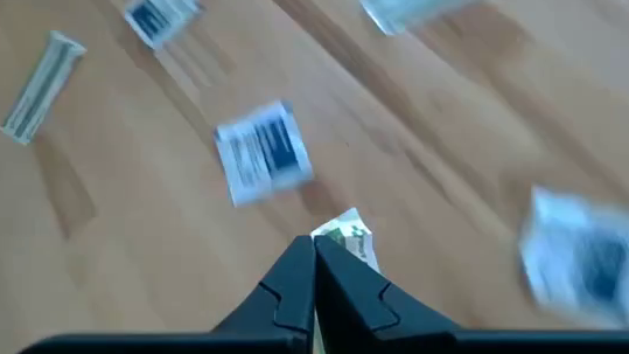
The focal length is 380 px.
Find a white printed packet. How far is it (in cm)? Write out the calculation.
Location: (267, 167)
Edges: (222, 165), (301, 139)
Apparent size = √((301 - 222)² + (165 - 139)²) = 83 px
Actual size ≈ 5.2 cm
Distance = focal length · actual size / apparent size = 380 · 5.2 / 83 = 23.8 cm
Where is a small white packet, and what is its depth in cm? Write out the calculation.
Location: (584, 241)
Edges: (574, 315), (601, 206)
Apparent size = √((601 - 574)² + (315 - 206)²) = 112 px
Actual size ≈ 5.5 cm
Distance = focal length · actual size / apparent size = 380 · 5.5 / 112 = 18.7 cm
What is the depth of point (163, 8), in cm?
28.2
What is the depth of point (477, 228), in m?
0.197
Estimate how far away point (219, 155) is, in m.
0.243
